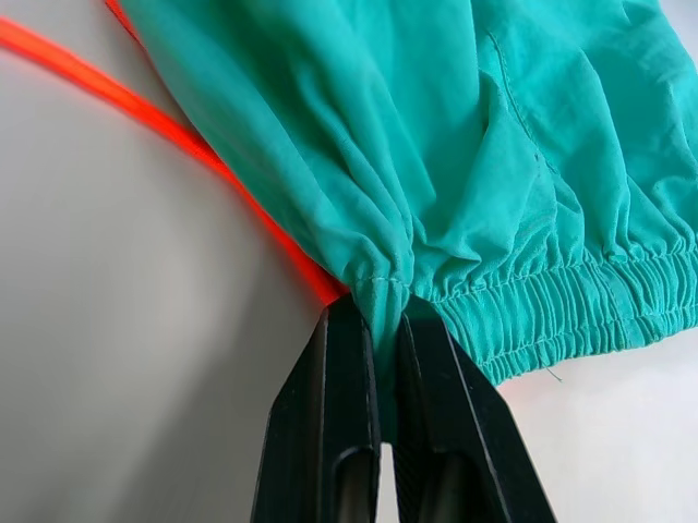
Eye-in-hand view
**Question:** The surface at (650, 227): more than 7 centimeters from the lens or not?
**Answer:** yes

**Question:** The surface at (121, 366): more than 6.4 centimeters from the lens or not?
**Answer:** yes

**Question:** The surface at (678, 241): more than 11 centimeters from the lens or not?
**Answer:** yes

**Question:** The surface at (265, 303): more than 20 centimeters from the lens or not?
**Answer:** no

